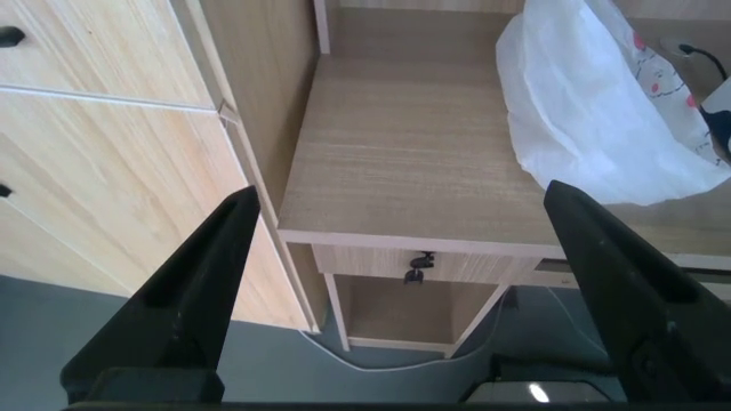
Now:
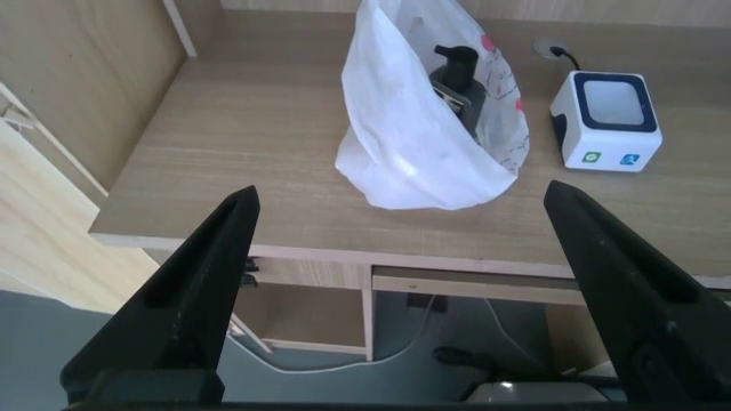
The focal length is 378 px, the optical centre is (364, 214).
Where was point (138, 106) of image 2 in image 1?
[287, 103]
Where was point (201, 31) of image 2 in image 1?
[332, 28]
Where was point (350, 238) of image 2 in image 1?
[542, 233]
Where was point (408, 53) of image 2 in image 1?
[614, 50]
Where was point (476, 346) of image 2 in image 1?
[552, 343]
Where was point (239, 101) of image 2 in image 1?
[387, 97]
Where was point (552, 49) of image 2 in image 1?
[681, 47]
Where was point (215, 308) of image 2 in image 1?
on the gripper
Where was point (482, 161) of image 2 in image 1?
[687, 157]
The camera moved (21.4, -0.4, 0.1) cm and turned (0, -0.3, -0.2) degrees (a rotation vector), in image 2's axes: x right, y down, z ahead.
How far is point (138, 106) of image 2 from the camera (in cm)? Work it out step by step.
In image 1: (287, 103)
Lens distortion: small
With the camera's turn undone = (287, 103) rotated by (0, 0.3, 0.2) degrees = (289, 103)
Shift in x = 289 - 138 = 151 px
Pixels from centre = 289 - 364 = -75 px
Depth = (focal length × move right - pixels from centre × move ahead) / shift = (378 × 21.4 - (-75) × 0.1) / 151 = (8089.2 - (-7.5)) / 151 = 8096.7 / 151 = 53.6 cm
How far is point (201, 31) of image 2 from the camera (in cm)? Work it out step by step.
In image 1: (332, 28)
Lens distortion: small
With the camera's turn undone = (332, 28) rotated by (0, 0.3, 0.2) degrees = (335, 28)
Shift in x = 335 - 201 = 134 px
Pixels from centre = 335 - 364 = -29 px
Depth = (focal length × move right - pixels from centre × move ahead) / shift = (378 × 21.4 - (-29) × 0.1) / 134 = (8089.2 - (-2.9)) / 134 = 8092.1 / 134 = 60.4 cm
